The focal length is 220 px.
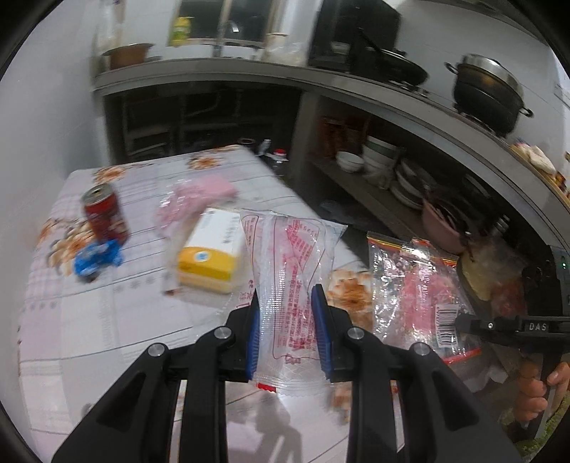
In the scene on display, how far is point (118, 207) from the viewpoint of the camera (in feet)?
0.855

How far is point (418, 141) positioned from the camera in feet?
2.935

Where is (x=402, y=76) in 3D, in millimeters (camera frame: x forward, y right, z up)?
(645, 504, 695)

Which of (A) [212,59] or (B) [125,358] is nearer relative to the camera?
(B) [125,358]

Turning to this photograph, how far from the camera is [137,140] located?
111.8cm

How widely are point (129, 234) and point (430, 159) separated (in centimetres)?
115.9

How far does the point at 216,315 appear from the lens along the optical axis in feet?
0.796

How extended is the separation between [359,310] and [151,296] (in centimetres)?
27.5

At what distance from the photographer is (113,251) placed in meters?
0.253

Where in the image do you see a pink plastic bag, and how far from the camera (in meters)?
[200, 199], 0.357 meters

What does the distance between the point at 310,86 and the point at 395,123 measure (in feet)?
1.650

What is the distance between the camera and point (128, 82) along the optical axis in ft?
1.947

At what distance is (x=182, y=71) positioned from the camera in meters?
0.689

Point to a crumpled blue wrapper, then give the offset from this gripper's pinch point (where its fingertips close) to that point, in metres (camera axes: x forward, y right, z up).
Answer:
(98, 260), offset (0.103, -0.271, 0.003)

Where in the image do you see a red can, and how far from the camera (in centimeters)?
(105, 217), 23.6 centimeters

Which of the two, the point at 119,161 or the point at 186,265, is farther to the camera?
the point at 119,161

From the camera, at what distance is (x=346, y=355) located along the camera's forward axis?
7.0 cm

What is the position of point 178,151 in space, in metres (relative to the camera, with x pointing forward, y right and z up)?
(1.252, -0.700, 0.577)

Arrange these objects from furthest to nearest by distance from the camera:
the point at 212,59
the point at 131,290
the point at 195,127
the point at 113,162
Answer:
1. the point at 195,127
2. the point at 113,162
3. the point at 212,59
4. the point at 131,290

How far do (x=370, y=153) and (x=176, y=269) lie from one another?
0.920m
